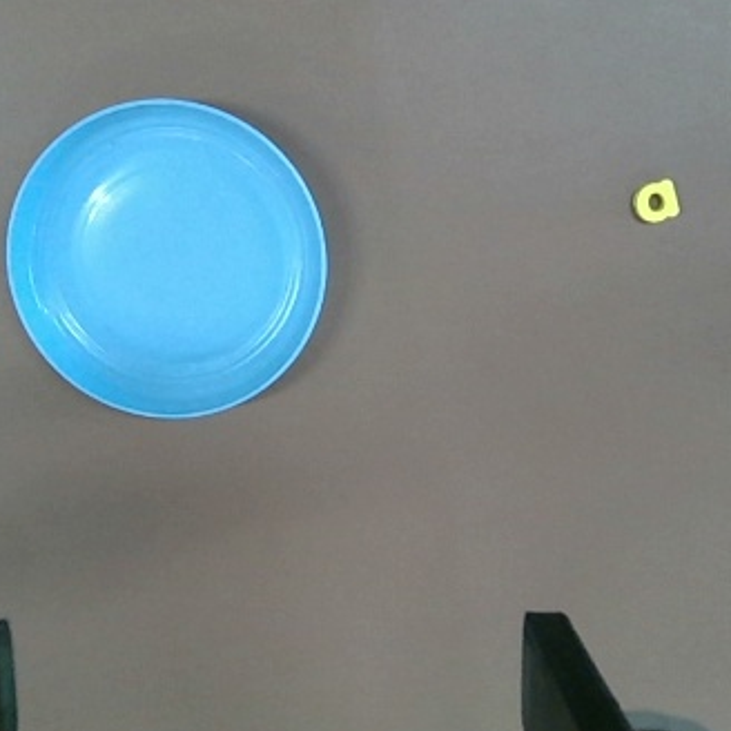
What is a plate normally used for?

Serving or holding food

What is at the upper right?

A yellow letter "a"

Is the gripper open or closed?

It's open

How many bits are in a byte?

Eight bits

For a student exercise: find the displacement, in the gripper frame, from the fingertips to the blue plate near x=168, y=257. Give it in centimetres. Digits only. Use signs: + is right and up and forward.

[-9.1, +6.2, +38.9]

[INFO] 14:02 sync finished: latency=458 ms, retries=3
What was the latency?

458 ms

